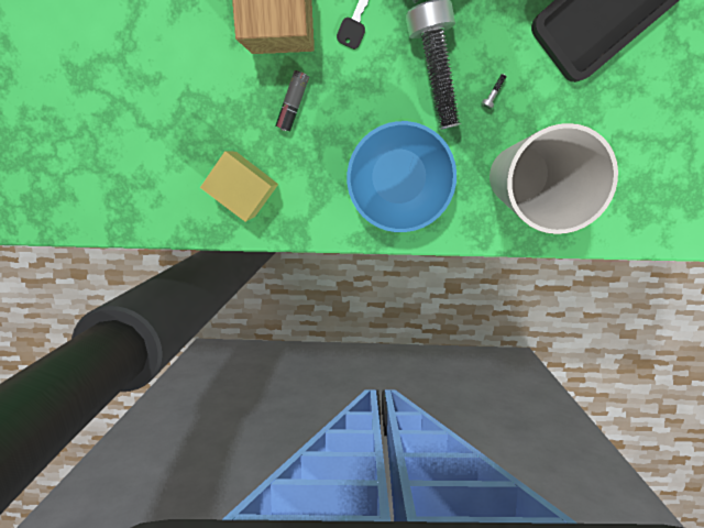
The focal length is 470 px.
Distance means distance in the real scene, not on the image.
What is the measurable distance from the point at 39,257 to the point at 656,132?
1.24 meters

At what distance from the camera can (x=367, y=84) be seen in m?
0.42

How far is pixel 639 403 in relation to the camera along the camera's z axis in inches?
45.54

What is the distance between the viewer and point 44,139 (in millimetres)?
437

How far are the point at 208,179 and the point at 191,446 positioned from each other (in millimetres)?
493

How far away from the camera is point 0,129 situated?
43.6 cm

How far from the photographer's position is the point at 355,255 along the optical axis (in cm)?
109.9

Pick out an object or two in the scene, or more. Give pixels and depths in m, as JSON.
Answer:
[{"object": "battery", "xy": [292, 100], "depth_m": 0.409}, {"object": "key", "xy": [352, 28], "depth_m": 0.405}, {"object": "cup", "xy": [557, 177], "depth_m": 0.410}, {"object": "bowl", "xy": [402, 176], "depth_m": 0.430}, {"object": "bolt", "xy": [431, 31], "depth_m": 0.383}, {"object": "block", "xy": [239, 185], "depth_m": 0.405}]

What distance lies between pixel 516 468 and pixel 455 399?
0.20 meters

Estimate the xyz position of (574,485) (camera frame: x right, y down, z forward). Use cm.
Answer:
(30.8, 30.6, 65.3)

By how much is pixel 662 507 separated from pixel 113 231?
73.9cm

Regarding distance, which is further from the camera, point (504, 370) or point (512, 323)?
point (512, 323)

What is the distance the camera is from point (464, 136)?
1.394 ft

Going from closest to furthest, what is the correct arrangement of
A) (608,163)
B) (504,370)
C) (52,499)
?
(608,163) → (52,499) → (504,370)

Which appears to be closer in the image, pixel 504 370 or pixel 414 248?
pixel 414 248

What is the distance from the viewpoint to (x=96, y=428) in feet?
4.00

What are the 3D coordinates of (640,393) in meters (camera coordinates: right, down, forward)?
(0.703, 0.315, 1.151)

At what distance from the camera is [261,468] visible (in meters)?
0.68
